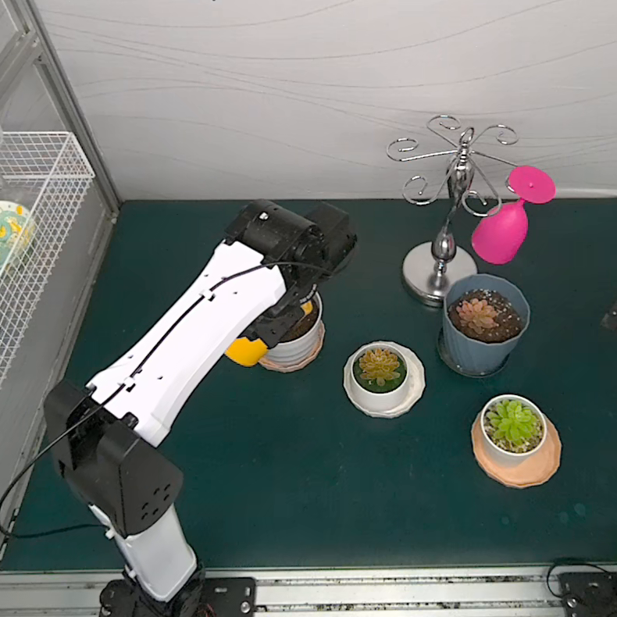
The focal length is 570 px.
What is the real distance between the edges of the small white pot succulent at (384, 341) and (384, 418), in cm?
12.1
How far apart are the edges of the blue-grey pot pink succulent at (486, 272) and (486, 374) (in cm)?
16.9
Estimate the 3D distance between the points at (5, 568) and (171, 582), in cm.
34.2
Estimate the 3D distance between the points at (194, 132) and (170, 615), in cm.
80.9
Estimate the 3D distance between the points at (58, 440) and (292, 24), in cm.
75.0
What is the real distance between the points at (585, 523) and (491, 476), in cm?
14.4
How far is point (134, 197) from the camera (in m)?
1.257
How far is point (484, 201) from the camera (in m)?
0.841
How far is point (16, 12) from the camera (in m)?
0.913
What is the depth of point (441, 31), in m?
0.977
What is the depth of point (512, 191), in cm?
87.2
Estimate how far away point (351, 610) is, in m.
0.762
